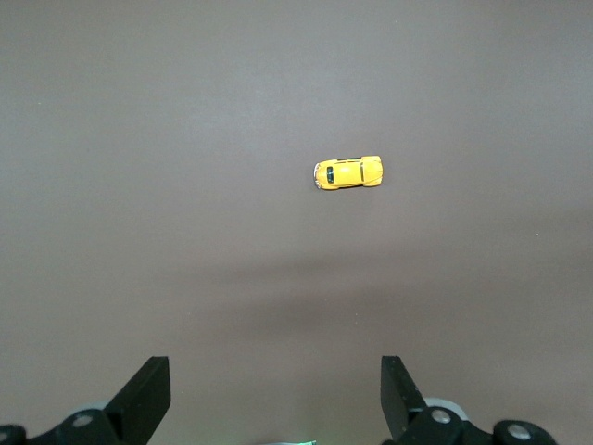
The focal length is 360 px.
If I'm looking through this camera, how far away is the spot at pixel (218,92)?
22.2in

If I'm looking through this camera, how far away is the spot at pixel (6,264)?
23.6in

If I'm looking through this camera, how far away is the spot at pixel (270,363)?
25.1in

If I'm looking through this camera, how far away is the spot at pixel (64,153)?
22.5in

